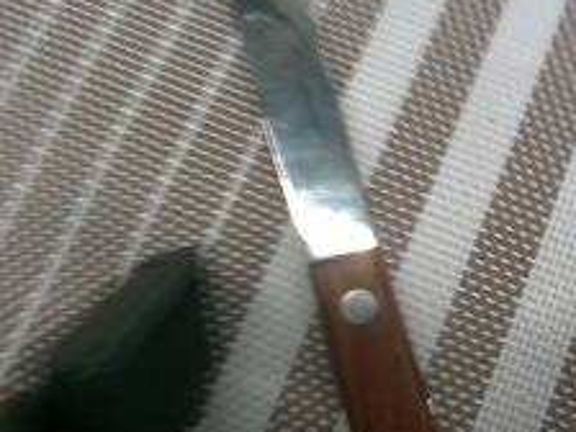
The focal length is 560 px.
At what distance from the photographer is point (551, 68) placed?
10.4cm

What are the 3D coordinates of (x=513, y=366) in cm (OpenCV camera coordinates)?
(4.0, 2.7, 9.3)

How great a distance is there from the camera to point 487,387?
0.093m

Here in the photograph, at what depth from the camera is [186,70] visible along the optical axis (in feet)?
0.384

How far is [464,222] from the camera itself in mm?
100

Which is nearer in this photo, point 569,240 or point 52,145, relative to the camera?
point 569,240

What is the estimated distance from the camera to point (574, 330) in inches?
3.65

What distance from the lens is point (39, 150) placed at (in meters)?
0.118

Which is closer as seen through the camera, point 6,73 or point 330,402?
point 330,402

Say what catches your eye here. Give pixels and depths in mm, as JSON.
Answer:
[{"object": "knife", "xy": [351, 271], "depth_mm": 93}]

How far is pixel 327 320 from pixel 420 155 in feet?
0.120

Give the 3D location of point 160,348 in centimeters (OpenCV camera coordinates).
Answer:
(-1.6, 1.7, 7.4)

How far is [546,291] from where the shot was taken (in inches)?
3.74

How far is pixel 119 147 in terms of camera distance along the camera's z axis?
0.379 ft

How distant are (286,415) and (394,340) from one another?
0.025 meters

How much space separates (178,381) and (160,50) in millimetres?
70

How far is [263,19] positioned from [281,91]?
0.016 meters

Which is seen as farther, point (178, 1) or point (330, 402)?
point (178, 1)
